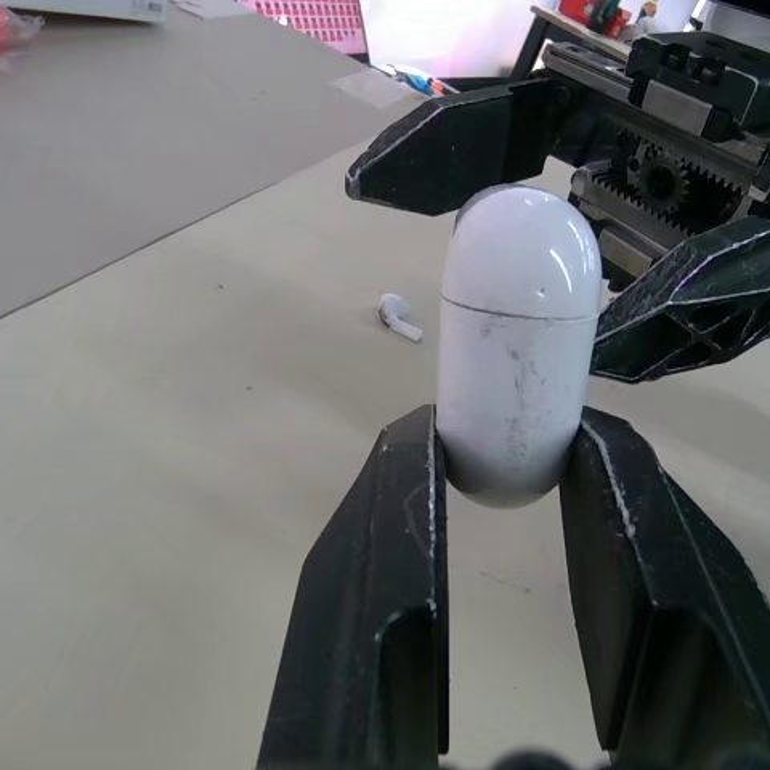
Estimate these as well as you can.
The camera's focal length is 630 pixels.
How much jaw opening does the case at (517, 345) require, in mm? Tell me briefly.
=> The case at (517, 345) has a width of 20 mm.
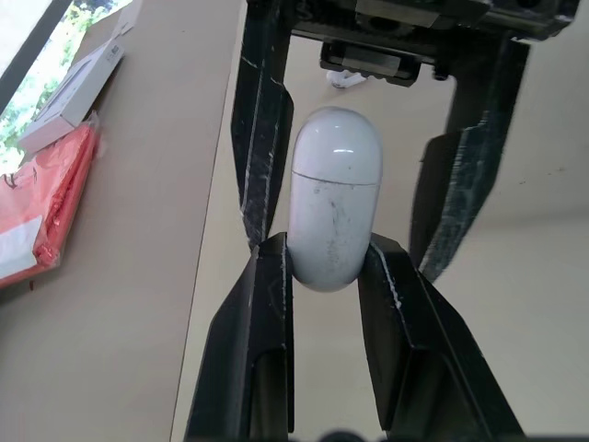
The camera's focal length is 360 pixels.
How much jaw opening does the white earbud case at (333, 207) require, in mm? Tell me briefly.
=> The white earbud case at (333, 207) has a width of 19 mm.
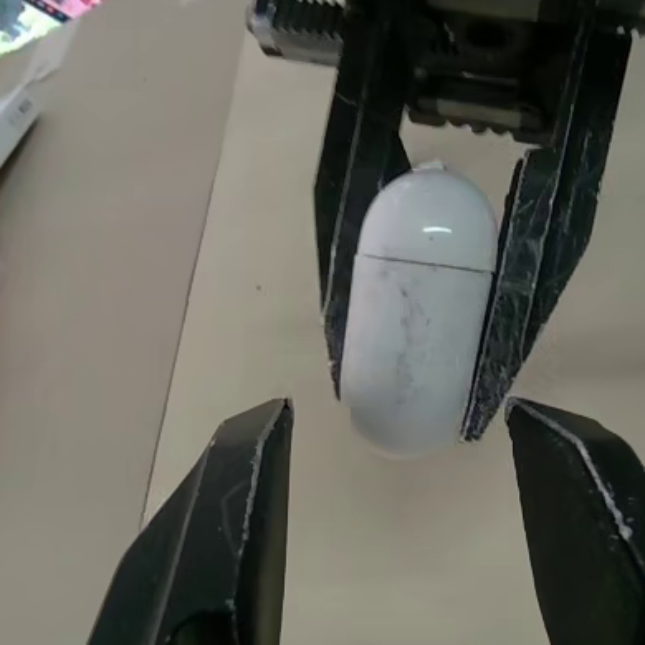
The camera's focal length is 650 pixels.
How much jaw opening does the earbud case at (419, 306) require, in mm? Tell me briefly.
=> The earbud case at (419, 306) has a width of 21 mm.
